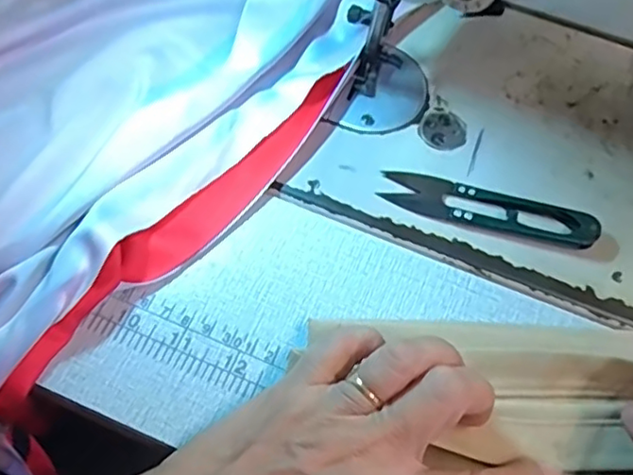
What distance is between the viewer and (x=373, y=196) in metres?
0.302

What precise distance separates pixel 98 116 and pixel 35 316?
11.6 centimetres

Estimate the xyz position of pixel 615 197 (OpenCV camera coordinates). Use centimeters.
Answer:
(14.9, -2.0, 31.5)

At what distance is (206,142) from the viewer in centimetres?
29.5

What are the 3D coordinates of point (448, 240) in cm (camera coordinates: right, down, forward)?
(6.3, 0.1, 29.6)

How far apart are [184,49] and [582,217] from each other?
0.732 ft

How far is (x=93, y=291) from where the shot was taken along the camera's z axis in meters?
0.249

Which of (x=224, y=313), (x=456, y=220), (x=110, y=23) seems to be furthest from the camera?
(x=110, y=23)

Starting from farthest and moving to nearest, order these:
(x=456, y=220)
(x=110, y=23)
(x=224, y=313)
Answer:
1. (x=110, y=23)
2. (x=456, y=220)
3. (x=224, y=313)

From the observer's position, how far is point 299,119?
12.41 inches

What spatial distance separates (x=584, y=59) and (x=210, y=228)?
0.775 ft

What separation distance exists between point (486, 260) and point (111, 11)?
237 mm

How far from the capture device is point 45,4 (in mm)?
334

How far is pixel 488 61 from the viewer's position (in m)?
0.351

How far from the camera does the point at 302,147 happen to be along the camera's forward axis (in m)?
0.307

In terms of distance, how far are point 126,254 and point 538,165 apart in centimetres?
20.9

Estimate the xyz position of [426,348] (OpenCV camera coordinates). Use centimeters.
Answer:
(4.0, 4.0, 22.3)

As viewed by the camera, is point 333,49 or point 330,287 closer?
point 330,287

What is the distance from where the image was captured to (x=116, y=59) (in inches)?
12.77

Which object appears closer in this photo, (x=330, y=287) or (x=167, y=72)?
(x=330, y=287)

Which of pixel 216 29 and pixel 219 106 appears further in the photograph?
pixel 216 29

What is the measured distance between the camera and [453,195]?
1.003ft

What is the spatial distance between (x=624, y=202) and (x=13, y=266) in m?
0.288
